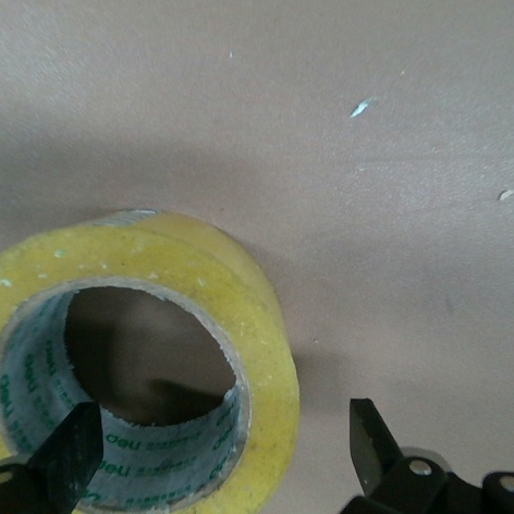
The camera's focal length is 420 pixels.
Operator: whats the distance gripper tips -> the tape
Answer in a sentence.
Robot: Right now, the tape is 7.6 cm from the gripper tips.
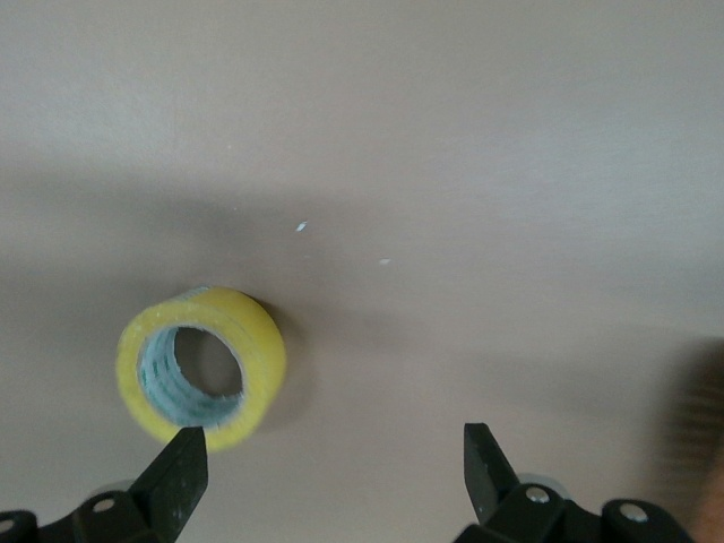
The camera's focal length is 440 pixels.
Operator: whats the distance gripper tips -> the tape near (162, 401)
Answer in a sentence.
Robot: Right now, the tape is 20.8 cm from the gripper tips.
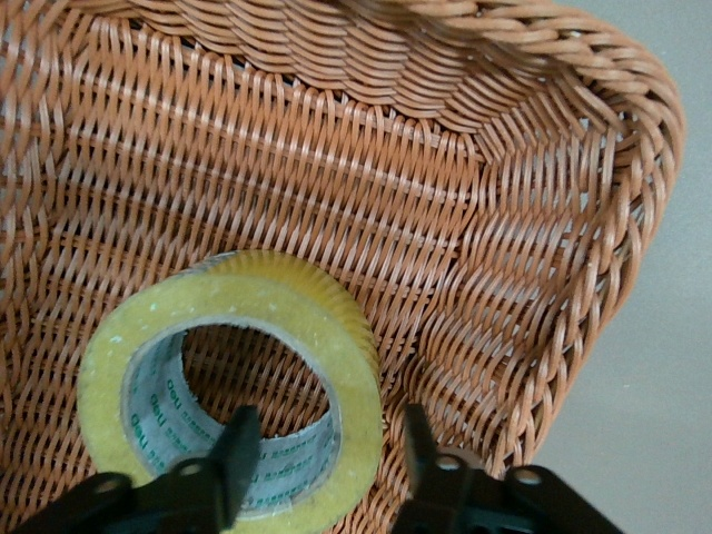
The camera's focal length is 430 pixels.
Operator: whats the distance gripper tips -> the tape
Answer in a sentence.
Robot: Right now, the tape is 7.1 cm from the gripper tips.
